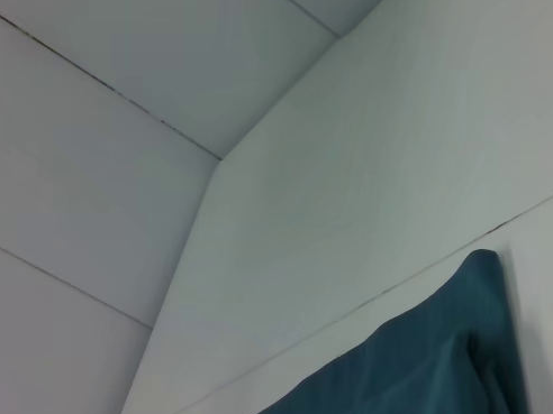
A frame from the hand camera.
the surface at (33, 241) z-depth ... 1054 mm
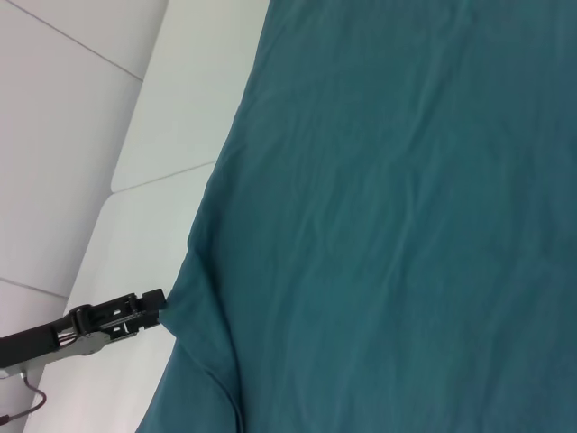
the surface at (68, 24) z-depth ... 856 mm
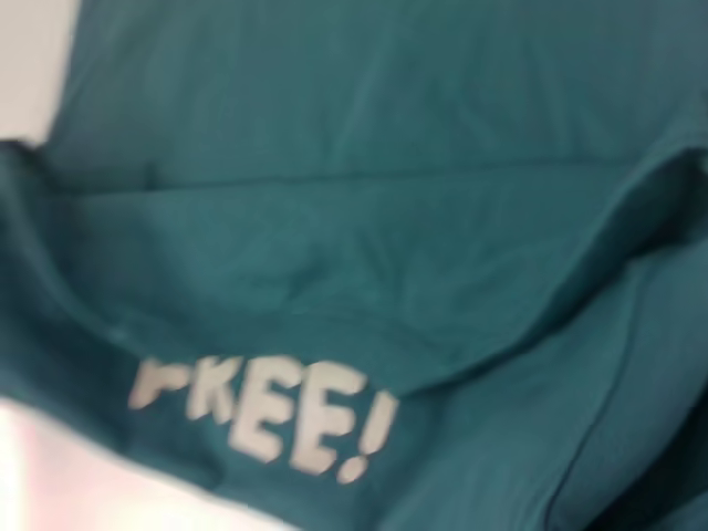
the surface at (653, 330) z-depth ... 255 mm
